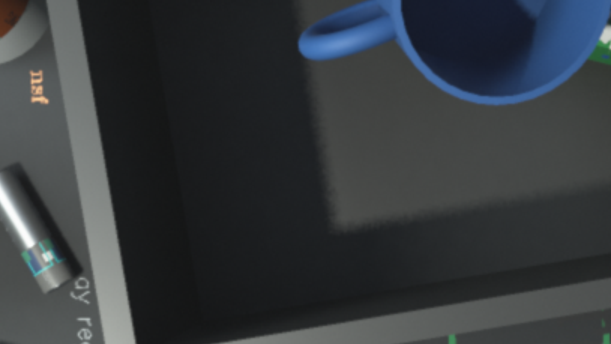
Which one is closer to the lens, point x=452, y=77 or the battery near x=27, y=230, in this image?
[A] point x=452, y=77 [B] the battery near x=27, y=230

[A]

What's the range from the camera to point x=287, y=244?
[A] 126.9 cm [B] 58.1 cm

[B]

Checking: how far is point x=173, y=278 from the battery near x=27, y=230?
[A] 16.2 cm [B] 9.9 cm

[B]

depth from camera for point x=329, y=122
[A] 33.0 cm [B] 58.4 cm

[B]

What's the depth of point x=173, y=278 in this frame?
[A] 51.8 cm [B] 32.3 cm [C] 20.1 cm [D] 83.2 cm

[A]

